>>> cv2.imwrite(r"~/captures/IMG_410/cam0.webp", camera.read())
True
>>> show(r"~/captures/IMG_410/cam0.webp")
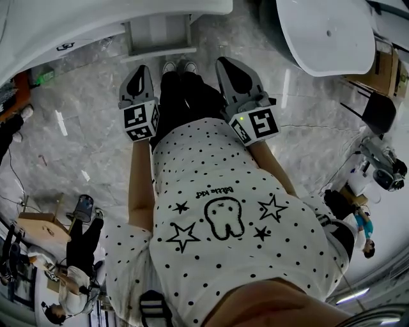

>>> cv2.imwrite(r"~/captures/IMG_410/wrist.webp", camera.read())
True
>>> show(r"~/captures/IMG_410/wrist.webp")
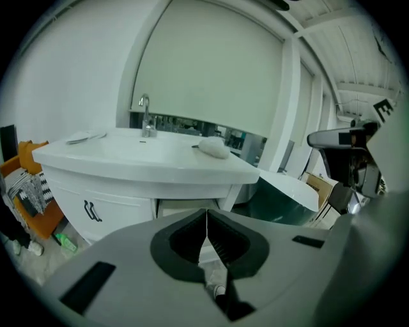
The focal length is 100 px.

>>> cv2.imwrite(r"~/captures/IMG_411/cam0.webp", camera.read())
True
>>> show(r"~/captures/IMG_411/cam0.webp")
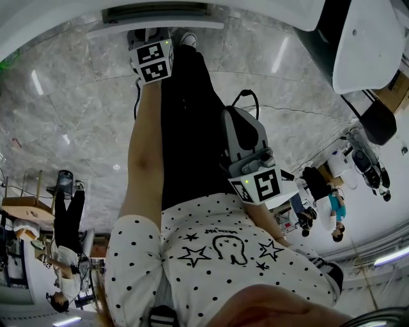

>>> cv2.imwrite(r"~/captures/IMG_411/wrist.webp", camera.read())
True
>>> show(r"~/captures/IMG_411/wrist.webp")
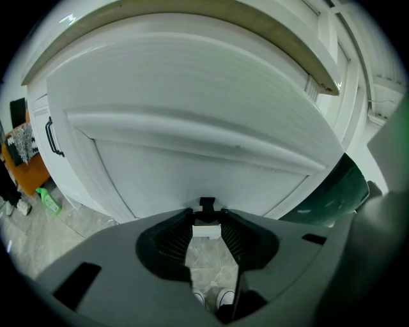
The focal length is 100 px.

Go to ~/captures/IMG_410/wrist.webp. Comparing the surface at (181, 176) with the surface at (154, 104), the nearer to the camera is the surface at (181, 176).
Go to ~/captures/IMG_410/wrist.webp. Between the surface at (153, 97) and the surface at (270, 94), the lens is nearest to the surface at (153, 97).
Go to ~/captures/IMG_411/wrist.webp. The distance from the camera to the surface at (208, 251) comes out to 39.1 cm.
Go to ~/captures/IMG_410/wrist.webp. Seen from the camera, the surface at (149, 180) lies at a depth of 23.1 cm.
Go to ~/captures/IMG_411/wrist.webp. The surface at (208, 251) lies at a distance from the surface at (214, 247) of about 3.6 cm.
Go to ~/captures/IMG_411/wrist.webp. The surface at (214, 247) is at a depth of 40.7 cm.
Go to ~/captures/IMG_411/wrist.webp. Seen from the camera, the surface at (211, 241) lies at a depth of 42.5 cm.
